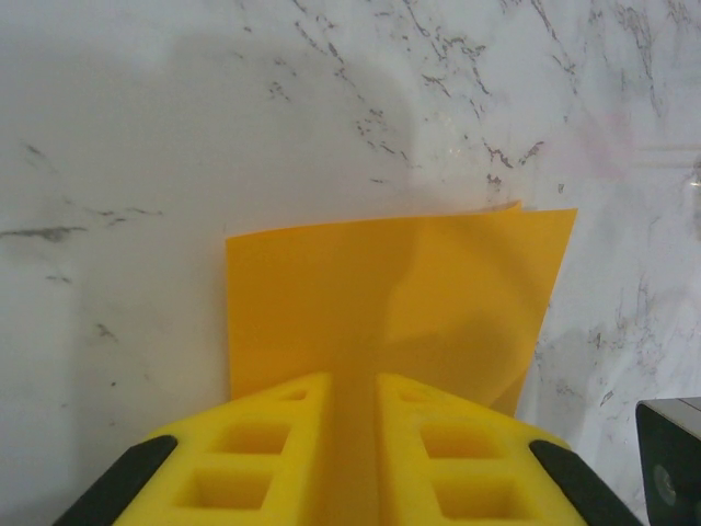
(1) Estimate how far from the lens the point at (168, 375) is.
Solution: Approximately 7 cm
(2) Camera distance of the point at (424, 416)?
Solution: Approximately 7 cm
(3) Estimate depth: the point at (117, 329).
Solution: Approximately 6 cm
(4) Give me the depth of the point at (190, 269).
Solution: Approximately 7 cm
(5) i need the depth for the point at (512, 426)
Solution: Approximately 7 cm
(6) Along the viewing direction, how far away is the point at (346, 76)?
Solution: Approximately 8 cm
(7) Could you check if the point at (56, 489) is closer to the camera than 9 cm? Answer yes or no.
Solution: Yes
